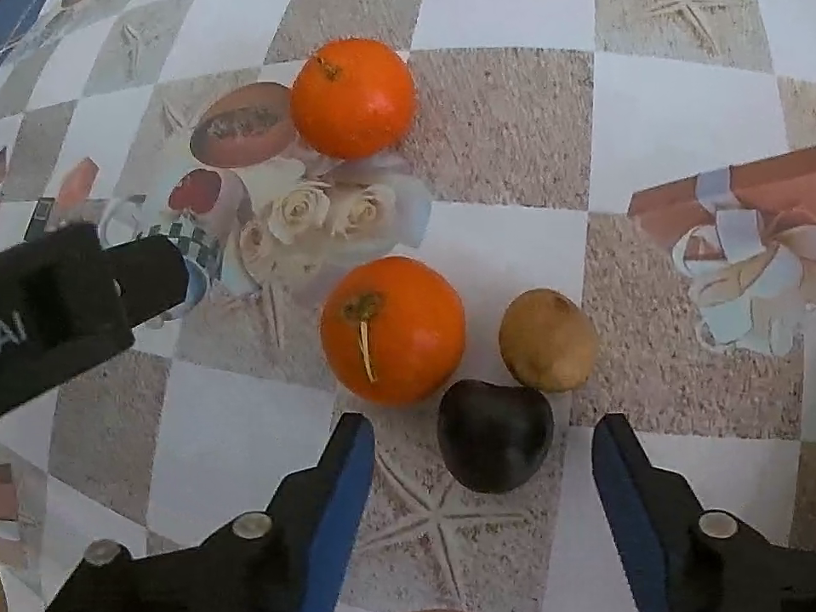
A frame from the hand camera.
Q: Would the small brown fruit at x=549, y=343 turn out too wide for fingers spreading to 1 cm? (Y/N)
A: Y
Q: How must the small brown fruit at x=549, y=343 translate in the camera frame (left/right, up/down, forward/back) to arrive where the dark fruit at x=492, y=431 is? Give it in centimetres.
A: 1.3 left, 2.0 down, 0.4 back
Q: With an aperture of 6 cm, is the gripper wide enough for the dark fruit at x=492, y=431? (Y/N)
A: Y
